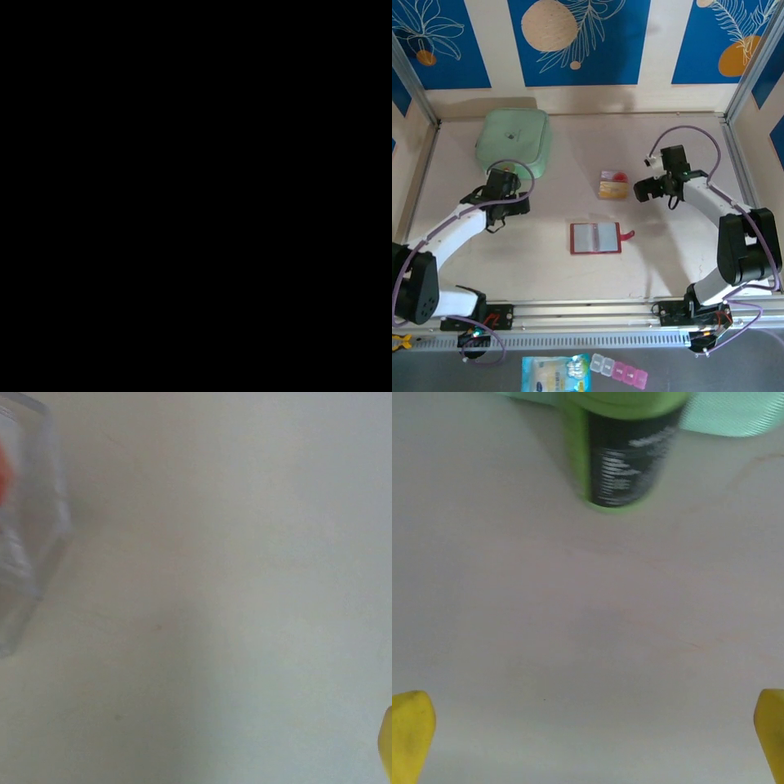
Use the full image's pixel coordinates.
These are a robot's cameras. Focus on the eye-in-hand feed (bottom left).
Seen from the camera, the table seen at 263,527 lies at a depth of 17 cm.
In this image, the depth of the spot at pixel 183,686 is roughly 16 cm.
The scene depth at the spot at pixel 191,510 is 17 cm.
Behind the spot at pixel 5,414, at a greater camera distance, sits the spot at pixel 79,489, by 6 cm.
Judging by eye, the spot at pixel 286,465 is 17 cm from the camera.
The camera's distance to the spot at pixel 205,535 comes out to 17 cm.
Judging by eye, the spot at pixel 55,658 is 16 cm from the camera.
